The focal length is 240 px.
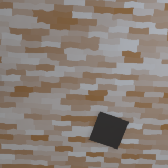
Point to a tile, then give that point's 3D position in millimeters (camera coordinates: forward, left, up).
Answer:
(108, 130), at (418, -43, -81)

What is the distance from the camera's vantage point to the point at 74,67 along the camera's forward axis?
40.3 centimetres

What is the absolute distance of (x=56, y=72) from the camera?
0.404 m

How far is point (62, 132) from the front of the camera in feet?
1.381

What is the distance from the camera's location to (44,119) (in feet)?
1.367

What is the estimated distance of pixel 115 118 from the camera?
1.361ft

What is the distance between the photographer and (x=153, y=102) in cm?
41.4

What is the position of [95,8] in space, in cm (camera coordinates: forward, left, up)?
(38.8, -1.8, 11.9)

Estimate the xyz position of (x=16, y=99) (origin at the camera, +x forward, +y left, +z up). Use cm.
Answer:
(41.0, 11.5, -2.6)

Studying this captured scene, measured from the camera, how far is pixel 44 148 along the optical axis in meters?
0.425

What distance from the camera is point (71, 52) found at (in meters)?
0.399
